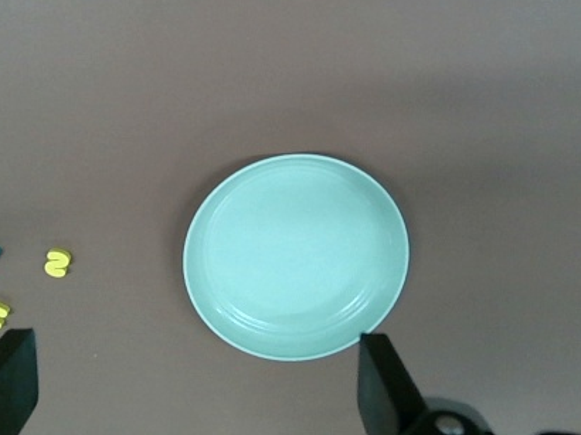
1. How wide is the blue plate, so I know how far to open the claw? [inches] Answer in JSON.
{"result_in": 7.7}
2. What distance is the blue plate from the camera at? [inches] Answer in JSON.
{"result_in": 19.6}
